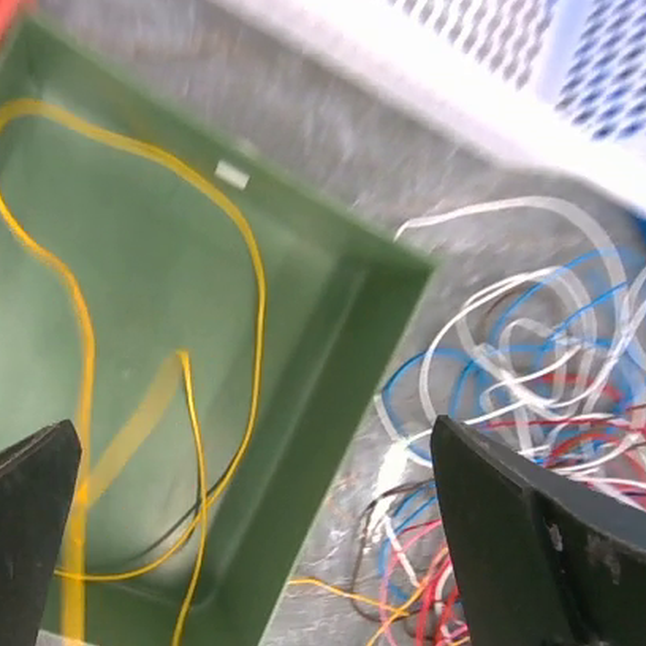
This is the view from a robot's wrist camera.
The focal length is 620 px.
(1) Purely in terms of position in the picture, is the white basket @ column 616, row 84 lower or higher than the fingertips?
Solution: The white basket @ column 616, row 84 is higher in the picture.
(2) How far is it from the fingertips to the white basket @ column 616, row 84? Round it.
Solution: 27 cm from the fingertips.
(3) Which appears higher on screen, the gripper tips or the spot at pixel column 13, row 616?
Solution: The gripper tips are higher in the photo.
